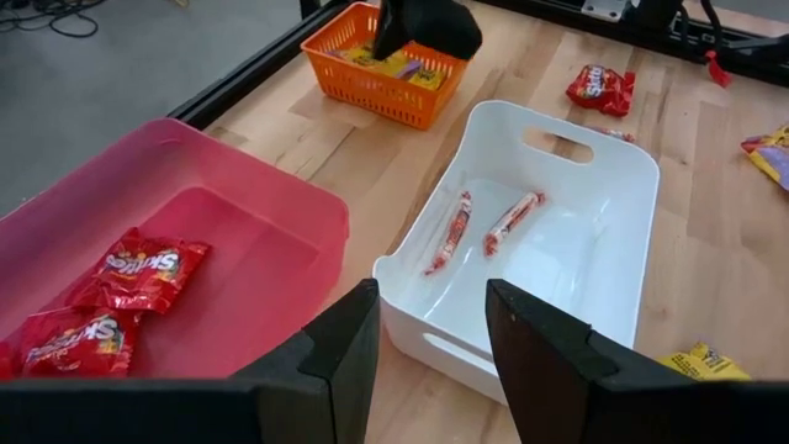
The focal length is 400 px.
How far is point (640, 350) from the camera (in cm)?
28.0
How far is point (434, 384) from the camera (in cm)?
26.3
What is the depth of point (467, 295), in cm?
29.7
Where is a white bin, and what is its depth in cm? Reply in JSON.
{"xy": [617, 197], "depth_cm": 30.7}
